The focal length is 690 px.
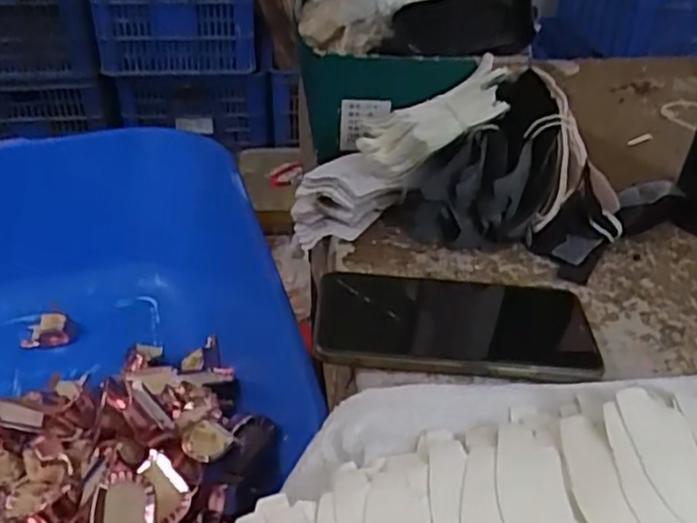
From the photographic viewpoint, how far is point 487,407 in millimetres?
361

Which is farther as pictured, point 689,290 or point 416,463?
point 689,290

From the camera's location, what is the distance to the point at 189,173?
77.0cm

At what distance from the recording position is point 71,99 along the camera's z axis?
1.68 meters

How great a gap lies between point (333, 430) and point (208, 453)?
142 mm

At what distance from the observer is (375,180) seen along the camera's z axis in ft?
1.68

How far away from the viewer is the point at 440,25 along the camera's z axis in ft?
2.03

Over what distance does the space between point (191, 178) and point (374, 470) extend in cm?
52.3

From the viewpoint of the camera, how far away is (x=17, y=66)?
163.5 cm

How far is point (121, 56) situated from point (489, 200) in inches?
53.40

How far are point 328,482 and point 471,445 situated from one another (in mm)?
71

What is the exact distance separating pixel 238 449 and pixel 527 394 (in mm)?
219

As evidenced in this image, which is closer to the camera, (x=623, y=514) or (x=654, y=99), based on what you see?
(x=623, y=514)

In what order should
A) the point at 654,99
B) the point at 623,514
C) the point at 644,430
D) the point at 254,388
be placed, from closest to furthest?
the point at 623,514, the point at 644,430, the point at 254,388, the point at 654,99

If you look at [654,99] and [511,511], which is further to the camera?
[654,99]

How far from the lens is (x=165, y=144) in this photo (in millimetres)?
782

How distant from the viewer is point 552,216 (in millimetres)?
501

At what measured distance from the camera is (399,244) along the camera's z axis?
50.0 cm

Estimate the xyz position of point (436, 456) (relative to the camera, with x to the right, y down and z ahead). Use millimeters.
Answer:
(41, 91, 323)

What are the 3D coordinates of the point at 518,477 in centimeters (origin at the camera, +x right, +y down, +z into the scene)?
(7.7, 9.7, 31.1)

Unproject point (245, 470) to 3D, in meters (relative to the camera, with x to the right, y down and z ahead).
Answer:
(-0.074, 0.150, 0.496)

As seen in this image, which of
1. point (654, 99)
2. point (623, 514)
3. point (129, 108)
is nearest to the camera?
point (623, 514)

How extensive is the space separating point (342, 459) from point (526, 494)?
0.09 meters
